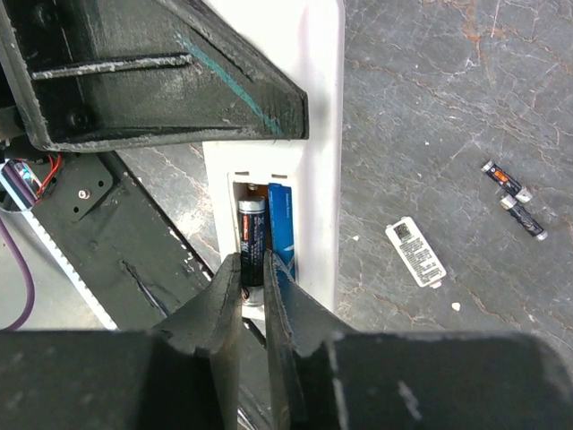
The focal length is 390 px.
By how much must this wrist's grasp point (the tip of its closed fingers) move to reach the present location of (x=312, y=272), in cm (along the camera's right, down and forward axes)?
(2.3, 0.5, 0.1)

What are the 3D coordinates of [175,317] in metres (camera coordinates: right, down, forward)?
(-0.025, 0.023, 0.083)

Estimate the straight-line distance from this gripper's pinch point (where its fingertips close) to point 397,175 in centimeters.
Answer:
21.6

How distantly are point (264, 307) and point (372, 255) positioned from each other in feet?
0.724

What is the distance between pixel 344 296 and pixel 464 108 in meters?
0.183

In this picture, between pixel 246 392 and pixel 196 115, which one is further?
pixel 246 392

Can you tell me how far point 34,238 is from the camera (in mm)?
399

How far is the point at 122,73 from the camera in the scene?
0.377 feet

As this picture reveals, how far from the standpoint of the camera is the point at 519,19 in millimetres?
307

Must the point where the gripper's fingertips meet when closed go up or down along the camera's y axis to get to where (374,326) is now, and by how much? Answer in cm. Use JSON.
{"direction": "down", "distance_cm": 8.0}

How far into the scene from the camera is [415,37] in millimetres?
321

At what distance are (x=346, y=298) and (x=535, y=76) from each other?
0.750 feet

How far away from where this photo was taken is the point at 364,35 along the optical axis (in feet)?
1.073

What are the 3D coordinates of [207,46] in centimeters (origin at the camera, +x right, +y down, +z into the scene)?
(-2.2, -4.6, 10.5)

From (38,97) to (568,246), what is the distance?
35.9cm

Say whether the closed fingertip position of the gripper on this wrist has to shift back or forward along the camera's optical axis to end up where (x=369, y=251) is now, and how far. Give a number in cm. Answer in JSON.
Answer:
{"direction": "forward", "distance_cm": 19.0}

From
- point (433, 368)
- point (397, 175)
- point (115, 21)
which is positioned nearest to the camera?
point (433, 368)

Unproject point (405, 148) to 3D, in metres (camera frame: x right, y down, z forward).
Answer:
(0.097, -0.055, 0.328)

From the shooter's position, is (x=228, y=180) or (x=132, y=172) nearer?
(x=228, y=180)

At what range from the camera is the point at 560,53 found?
0.304 meters

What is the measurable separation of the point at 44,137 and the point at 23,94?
0.014 meters

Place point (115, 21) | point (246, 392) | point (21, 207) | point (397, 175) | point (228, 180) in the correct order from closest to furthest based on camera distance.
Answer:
point (115, 21) < point (228, 180) < point (397, 175) < point (246, 392) < point (21, 207)

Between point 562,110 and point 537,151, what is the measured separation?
0.112 ft

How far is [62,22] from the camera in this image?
0.112 m

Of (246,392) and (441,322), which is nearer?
(441,322)

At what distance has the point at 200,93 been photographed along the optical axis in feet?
0.367

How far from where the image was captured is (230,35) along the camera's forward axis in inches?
4.08
